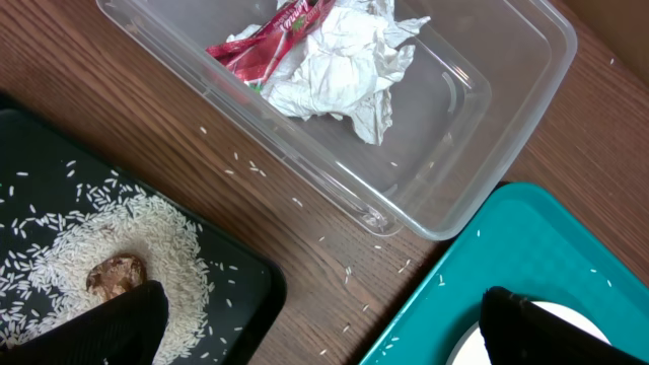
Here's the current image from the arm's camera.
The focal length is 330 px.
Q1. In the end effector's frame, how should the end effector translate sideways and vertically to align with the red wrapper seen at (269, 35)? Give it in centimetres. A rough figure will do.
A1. Left: 4 cm, then up: 6 cm

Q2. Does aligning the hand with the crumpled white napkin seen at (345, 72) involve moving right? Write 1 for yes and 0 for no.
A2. 1

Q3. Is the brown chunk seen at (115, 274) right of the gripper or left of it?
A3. Left

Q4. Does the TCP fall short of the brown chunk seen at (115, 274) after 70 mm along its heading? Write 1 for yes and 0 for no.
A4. 1

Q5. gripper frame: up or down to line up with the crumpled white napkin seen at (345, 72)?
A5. Up

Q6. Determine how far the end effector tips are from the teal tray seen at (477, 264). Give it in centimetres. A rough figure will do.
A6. About 26 cm

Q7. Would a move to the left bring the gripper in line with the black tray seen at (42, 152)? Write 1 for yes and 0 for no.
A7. 1

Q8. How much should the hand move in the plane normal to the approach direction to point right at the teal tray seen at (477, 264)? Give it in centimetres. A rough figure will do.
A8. Right: 14 cm, then down: 13 cm

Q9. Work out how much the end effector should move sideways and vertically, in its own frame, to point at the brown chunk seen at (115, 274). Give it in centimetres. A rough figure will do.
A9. Left: 15 cm, then down: 9 cm

